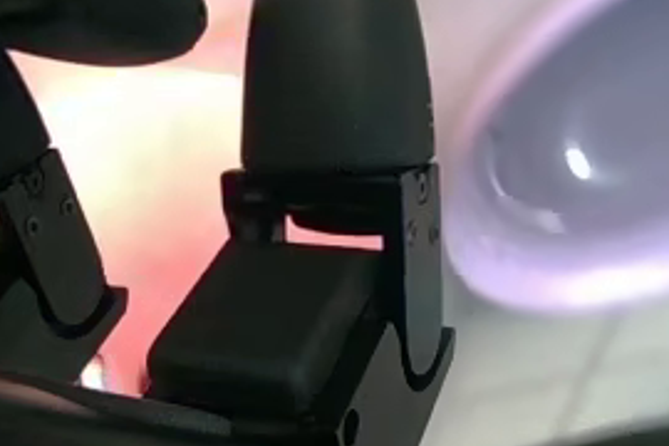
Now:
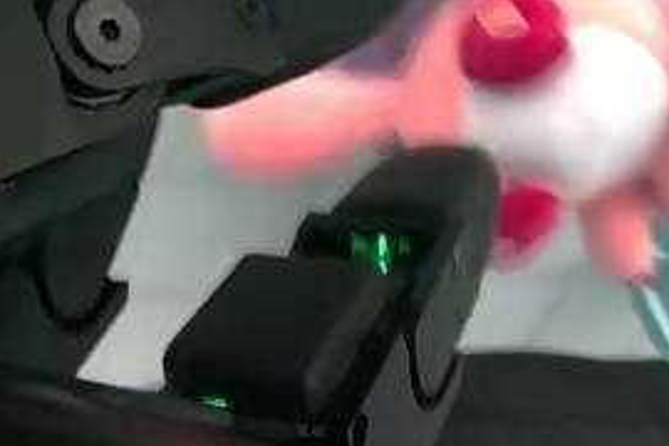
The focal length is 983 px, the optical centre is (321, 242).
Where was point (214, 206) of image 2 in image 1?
hidden
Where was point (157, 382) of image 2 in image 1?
out of view
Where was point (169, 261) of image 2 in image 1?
hidden
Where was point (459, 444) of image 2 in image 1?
out of view
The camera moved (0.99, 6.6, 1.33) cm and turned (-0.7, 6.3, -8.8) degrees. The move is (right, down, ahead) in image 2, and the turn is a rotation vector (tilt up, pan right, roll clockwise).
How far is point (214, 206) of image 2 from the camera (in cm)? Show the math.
In image 1: hidden, so can't triangulate
Estimated depth ≈ 45.1 cm
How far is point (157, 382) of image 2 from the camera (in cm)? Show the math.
In image 1: out of view, so can't triangulate
Estimated depth ≈ 58.0 cm
